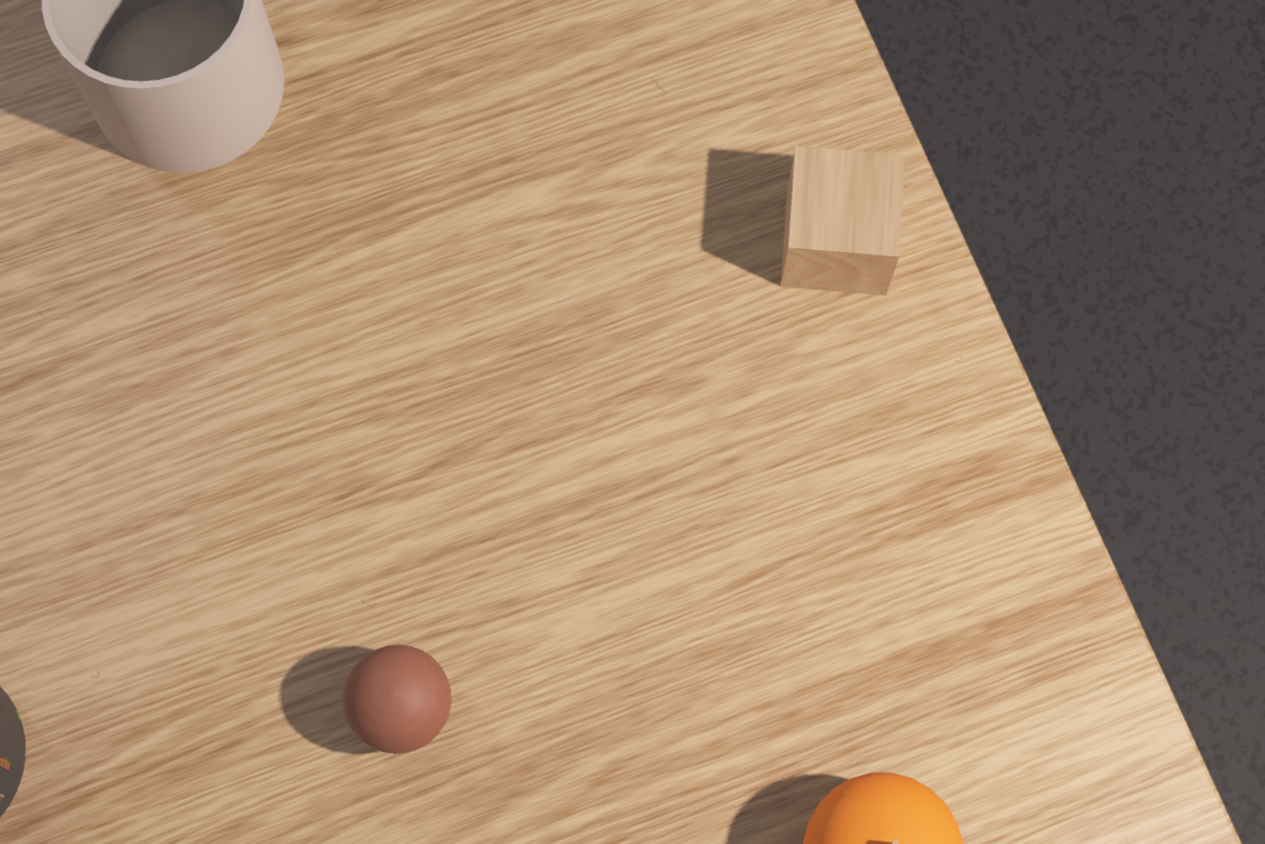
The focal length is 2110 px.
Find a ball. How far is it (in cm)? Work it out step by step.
Position in the image: (396, 699)
Opposite edges: (397, 644), (397, 753)
Apparent span = 753 - 644 = 109 px
Actual span: about 4.2 cm
Distance from the camera = focal length * actual span / apparent span = 2110 * 4.2 / 109 = 81.3 cm
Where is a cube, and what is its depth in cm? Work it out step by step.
Position in the image: (842, 220)
Opposite edges: (837, 290), (849, 150)
Apparent span = sqrt((849 - 837)^2 + (290 - 150)^2) = 141 px
Actual span: about 6.0 cm
Distance from the camera = focal length * actual span / apparent span = 2110 * 6.0 / 141 = 89.8 cm
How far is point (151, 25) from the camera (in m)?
0.930
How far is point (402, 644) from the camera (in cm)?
82.9
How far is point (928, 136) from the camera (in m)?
1.730
